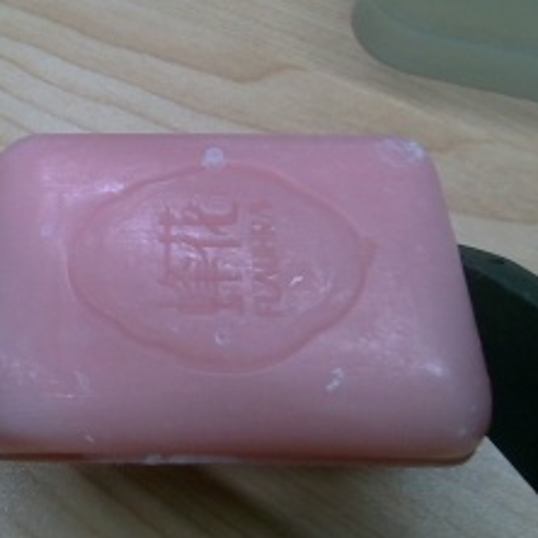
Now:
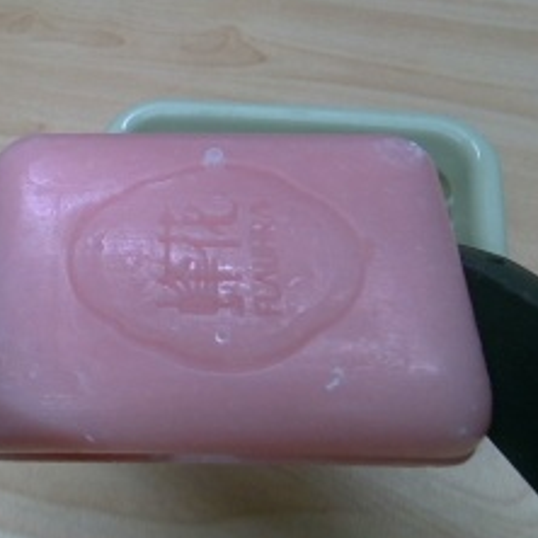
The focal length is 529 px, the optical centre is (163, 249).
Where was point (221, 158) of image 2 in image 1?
moved
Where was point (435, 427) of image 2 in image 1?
on the gripper
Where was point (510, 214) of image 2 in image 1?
out of view
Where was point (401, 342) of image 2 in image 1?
moved
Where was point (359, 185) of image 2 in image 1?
moved
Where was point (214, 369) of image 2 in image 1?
moved
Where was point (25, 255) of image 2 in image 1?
moved
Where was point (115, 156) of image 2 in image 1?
moved
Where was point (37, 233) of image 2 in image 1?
moved
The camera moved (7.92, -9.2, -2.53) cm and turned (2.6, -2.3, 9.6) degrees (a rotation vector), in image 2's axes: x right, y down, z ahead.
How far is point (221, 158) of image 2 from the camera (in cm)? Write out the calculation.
Same point in image 1: it moved, so can't triangulate
Depth: about 8.2 cm
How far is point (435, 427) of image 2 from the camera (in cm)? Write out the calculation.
Same point in image 1: it moves with the camera, so can't triangulate
Depth: about 6.7 cm
